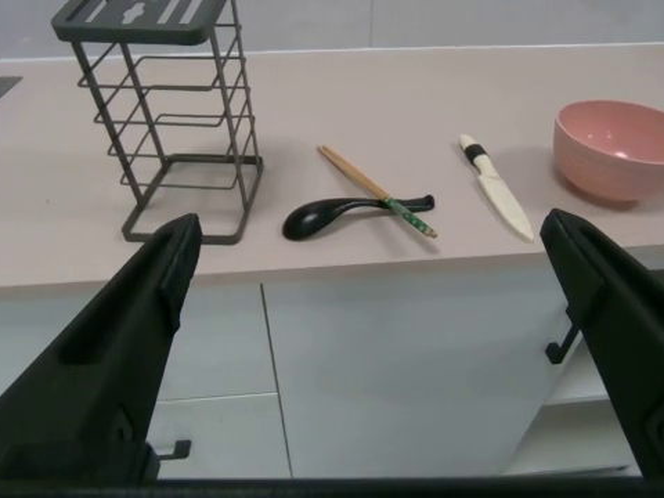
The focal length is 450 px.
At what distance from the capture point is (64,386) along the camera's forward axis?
0.074 meters

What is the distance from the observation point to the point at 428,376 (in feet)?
1.923

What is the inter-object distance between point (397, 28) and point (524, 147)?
0.414 m

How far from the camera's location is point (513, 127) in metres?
0.635

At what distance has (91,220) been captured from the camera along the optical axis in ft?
1.570

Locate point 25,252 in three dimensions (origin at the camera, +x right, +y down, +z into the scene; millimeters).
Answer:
(-297, 3, 444)

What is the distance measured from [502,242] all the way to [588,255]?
35.6 cm

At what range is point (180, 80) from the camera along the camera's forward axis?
29.99 inches

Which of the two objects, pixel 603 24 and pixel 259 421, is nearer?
pixel 259 421

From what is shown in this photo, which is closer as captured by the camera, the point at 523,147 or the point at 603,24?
the point at 523,147

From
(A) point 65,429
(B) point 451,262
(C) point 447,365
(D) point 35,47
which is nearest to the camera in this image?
(A) point 65,429

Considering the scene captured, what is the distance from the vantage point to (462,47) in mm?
898

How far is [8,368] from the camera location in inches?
20.18

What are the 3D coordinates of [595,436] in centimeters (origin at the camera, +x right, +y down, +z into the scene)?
(55.2, 39.4, 93.2)

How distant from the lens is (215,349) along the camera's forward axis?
0.510 meters

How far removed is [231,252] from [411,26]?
0.651 meters

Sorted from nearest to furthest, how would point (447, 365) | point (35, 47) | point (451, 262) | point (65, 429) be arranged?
point (65, 429), point (451, 262), point (447, 365), point (35, 47)

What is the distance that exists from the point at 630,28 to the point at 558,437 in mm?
849

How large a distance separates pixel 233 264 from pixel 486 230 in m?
0.254

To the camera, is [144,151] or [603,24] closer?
[144,151]

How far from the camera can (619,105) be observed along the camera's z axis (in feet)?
1.757

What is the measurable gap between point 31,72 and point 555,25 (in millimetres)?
973

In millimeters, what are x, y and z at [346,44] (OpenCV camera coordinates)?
(27, -392, 876)
